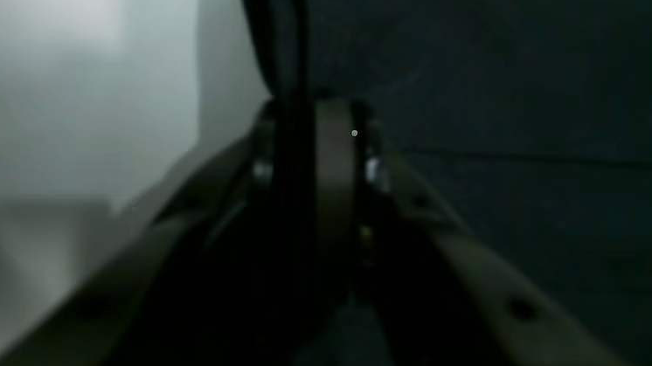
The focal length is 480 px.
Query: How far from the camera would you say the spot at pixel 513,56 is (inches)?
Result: 5.8 in
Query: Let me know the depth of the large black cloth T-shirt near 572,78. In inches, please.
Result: 5.9 in
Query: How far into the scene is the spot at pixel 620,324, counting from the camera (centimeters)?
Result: 15.8 cm
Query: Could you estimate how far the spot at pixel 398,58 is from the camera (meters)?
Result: 0.140 m
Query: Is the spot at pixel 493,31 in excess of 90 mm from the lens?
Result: Yep
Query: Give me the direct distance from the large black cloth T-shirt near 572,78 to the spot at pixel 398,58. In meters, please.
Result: 0.057 m
